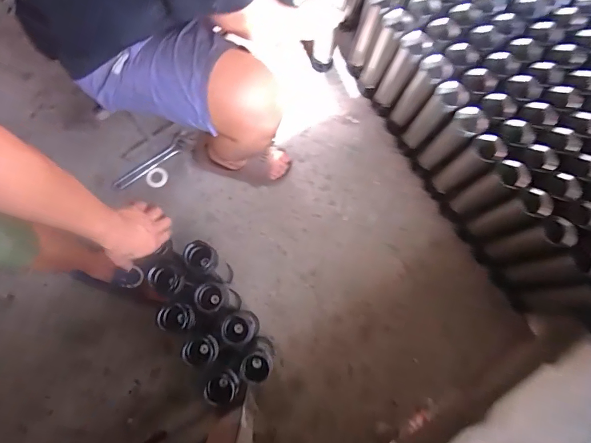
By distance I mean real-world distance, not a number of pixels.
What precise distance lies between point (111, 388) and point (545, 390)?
1036 millimetres

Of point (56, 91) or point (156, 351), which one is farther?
point (56, 91)

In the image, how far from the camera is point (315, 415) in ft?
3.280

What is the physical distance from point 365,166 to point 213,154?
45.8 centimetres

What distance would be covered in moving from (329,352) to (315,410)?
148mm

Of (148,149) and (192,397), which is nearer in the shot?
(192,397)

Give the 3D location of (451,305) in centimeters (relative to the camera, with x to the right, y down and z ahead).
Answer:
(42.9, 23.1, 110.5)

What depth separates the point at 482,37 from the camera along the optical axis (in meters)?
0.991

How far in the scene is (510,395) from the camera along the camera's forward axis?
0.872m

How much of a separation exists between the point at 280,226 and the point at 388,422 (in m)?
0.592

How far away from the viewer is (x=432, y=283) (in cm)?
111.9

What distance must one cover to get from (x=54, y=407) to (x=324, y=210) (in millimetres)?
913

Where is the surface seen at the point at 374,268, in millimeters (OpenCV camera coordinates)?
(220, 133, 1113)

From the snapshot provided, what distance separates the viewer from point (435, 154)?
3.632 ft

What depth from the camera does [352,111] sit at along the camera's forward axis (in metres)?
1.239

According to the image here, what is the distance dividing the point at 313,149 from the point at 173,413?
0.828m

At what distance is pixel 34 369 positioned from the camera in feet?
3.386

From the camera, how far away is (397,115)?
1.167 metres

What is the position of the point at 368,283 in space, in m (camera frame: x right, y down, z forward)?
(0.202, 0.173, 1.102)

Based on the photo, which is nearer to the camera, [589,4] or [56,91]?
[589,4]

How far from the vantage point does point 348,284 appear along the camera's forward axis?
110.0cm
